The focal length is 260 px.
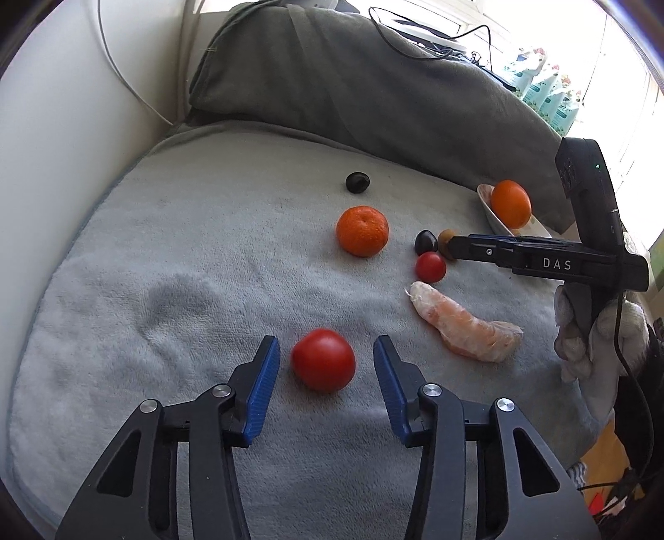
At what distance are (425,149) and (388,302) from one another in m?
0.275

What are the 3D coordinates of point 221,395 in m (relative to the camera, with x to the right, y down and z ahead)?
(-0.035, 0.040, 0.073)

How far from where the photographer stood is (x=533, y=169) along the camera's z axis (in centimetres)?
32.5

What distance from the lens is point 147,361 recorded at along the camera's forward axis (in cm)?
10.6

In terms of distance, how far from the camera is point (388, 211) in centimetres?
25.2

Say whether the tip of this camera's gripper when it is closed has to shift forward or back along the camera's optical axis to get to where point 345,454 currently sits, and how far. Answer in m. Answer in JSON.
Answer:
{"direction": "back", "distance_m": 0.027}

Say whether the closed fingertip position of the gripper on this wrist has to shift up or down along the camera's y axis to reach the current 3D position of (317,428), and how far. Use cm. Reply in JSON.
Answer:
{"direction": "down", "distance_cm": 4.0}

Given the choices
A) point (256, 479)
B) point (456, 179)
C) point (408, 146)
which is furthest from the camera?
point (456, 179)

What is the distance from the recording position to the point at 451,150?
321mm

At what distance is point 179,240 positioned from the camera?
0.164 metres

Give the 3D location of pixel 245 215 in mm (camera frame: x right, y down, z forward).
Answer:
(-67, -50, 197)

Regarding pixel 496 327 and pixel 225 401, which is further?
pixel 496 327

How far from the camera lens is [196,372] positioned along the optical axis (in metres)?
0.112

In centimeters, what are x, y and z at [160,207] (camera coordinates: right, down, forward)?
(-14.3, -5.9, 18.0)

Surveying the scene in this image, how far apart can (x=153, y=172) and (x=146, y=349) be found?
0.647 ft

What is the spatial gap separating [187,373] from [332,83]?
337 millimetres

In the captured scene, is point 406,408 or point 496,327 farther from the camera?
point 496,327

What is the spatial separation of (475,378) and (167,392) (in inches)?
7.51

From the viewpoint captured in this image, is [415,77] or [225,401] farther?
[415,77]

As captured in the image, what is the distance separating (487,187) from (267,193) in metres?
0.332

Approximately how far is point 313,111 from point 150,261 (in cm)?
27.9

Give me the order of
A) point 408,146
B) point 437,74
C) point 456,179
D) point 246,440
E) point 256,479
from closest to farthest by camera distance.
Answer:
1. point 246,440
2. point 256,479
3. point 437,74
4. point 408,146
5. point 456,179

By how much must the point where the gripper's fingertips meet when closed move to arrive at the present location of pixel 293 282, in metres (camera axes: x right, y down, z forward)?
(-0.022, -0.031, 0.035)

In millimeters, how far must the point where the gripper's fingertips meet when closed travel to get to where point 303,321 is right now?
24

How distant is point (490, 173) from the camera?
0.350 metres

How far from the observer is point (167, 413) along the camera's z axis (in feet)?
0.203

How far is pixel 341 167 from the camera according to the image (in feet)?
0.947
